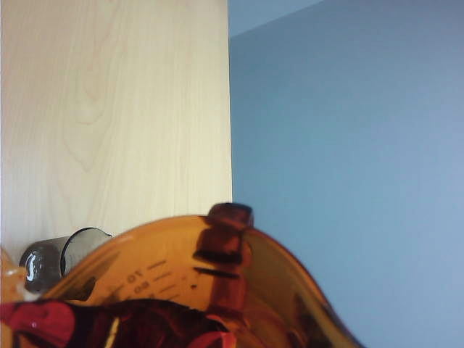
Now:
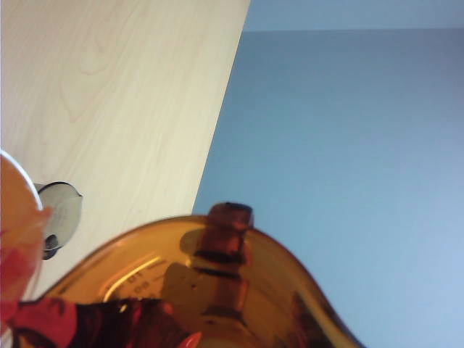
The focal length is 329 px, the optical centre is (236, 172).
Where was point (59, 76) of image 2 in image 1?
[62, 134]
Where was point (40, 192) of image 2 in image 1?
[67, 244]
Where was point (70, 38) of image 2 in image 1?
[61, 97]
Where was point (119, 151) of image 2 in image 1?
[141, 184]
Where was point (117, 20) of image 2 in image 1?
[101, 66]
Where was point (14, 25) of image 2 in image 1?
[5, 102]
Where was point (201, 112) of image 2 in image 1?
[211, 123]
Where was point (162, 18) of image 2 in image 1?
[143, 49]
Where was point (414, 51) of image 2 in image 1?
out of view
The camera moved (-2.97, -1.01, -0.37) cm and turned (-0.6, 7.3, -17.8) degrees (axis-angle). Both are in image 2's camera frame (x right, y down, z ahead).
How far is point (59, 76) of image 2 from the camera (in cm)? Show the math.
In image 1: (62, 134)
Lens distortion: small
Without the rotation = (62, 134) rotated by (0.6, -7.3, 17.8) degrees = (27, 65)
Parallax in x = 27 - 59 = -32 px
Pixels from centre = 27 - 236 = -209 px
Depth = (focal length × move right - pixels from centre × move ahead) / parallax = (329 × (-2.97) - (-209) × (-0.37)) / (-32) = (-977.13 - 77.33) / (-32) = -1054.46 / (-32) = 33.0 cm
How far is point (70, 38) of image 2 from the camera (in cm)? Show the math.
In image 1: (61, 97)
Lens distortion: small
Without the rotation = (61, 97) rotated by (0.6, -7.3, 17.8) degrees = (39, 27)
Parallax in x = 39 - 70 = -31 px
Pixels from centre = 39 - 236 = -197 px
Depth = (focal length × move right - pixels from centre × move ahead) / parallax = (329 × (-2.97) - (-197) × (-0.37)) / (-31) = (-977.13 - 72.89) / (-31) = -1050.02 / (-31) = 33.9 cm
